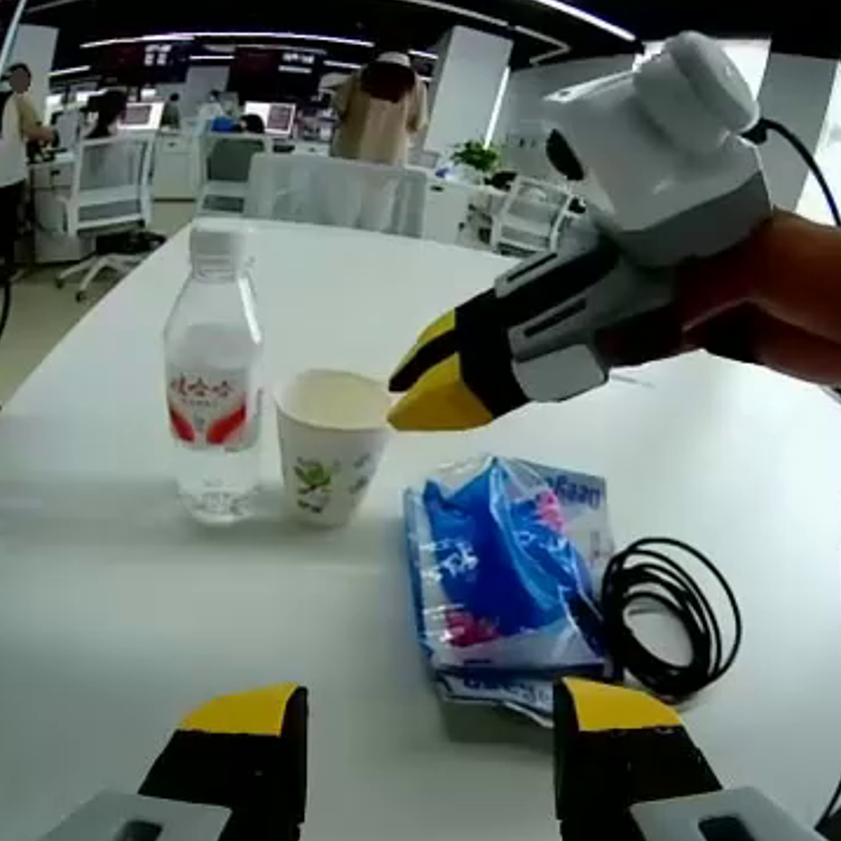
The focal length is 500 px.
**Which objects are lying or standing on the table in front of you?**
There is a bottle, a cup, a blue and white plastic package, and a coiled black cable.

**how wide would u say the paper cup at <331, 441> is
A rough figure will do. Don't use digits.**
six centimetres

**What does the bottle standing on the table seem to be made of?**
It seems to be made of clear plastic.

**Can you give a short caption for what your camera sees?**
Robot gripper reaching toward a cup in an office

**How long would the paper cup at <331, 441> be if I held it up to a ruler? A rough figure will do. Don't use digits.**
ten centimetres

